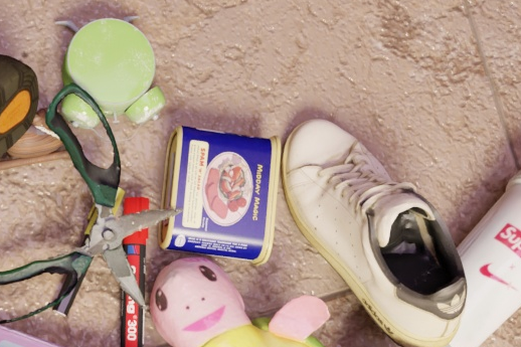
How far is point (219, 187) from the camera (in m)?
0.795
